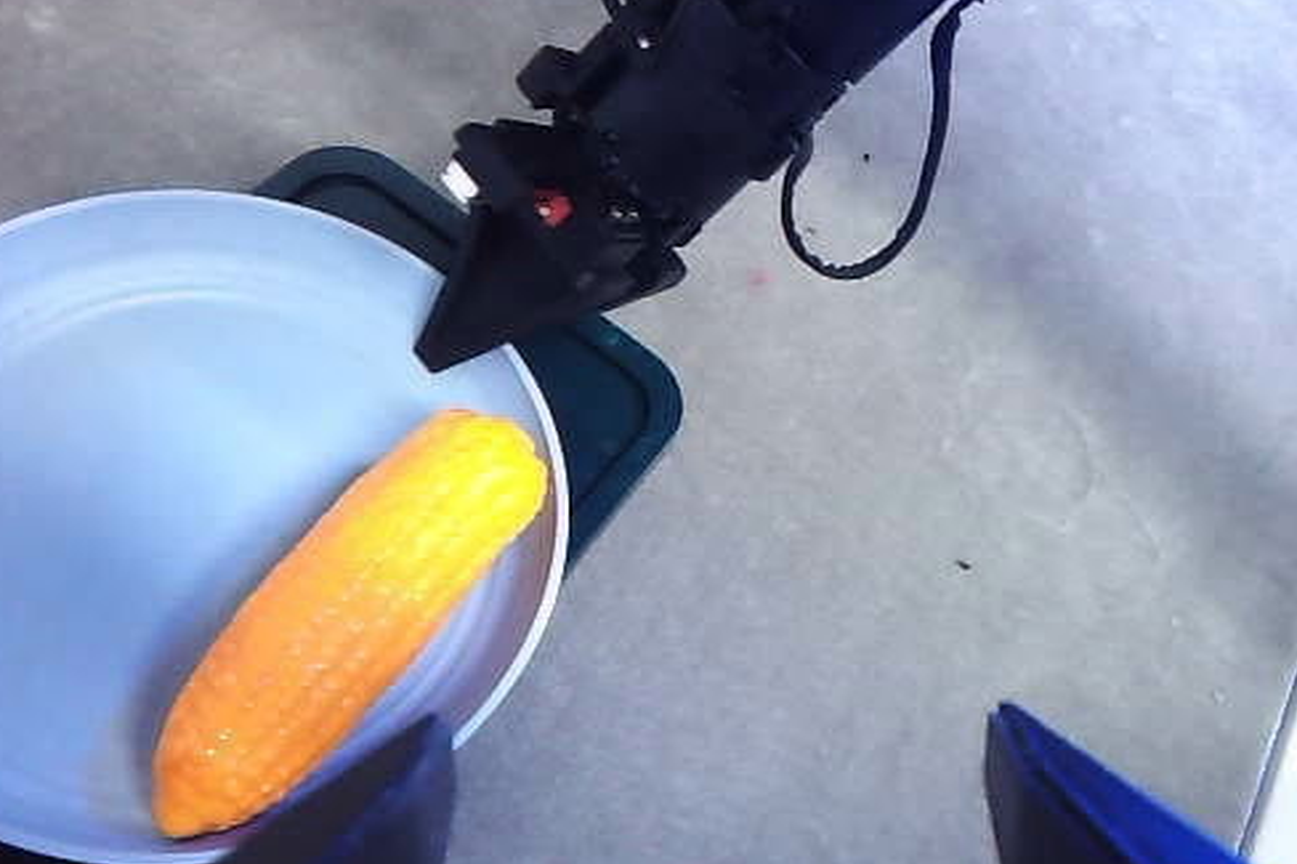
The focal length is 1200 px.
**Question:** For my lab report, what is the width of the yellow-orange corn at (x=352, y=604)?
**Answer:** About 0.044 meters across.

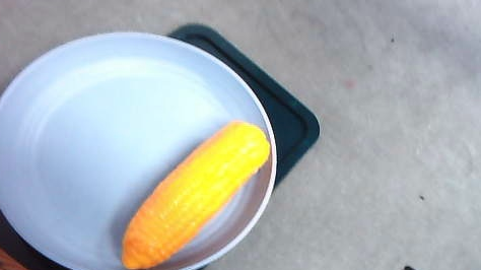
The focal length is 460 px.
**Question:** For my lab report, what is the width of the corn at (x=192, y=195)?
**Answer:** About 0.044 meters across.

